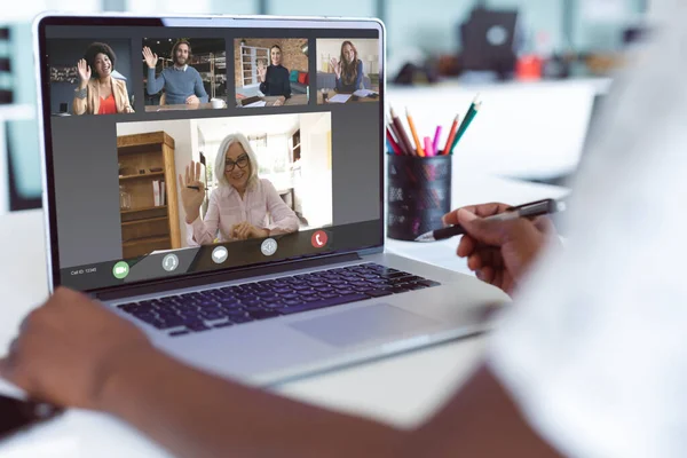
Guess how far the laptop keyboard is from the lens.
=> Around 101.0 centimeters.
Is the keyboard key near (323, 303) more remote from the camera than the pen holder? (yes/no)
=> No
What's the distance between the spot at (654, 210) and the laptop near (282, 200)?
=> Somewhere around 56.3 centimeters.
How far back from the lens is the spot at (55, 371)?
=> Its depth is about 79.7 centimeters.
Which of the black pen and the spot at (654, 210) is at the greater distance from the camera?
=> The more distant is the black pen.
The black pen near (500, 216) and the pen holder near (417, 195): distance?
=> approx 19.3 centimeters
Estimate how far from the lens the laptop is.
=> Looks like 111.8 centimeters.
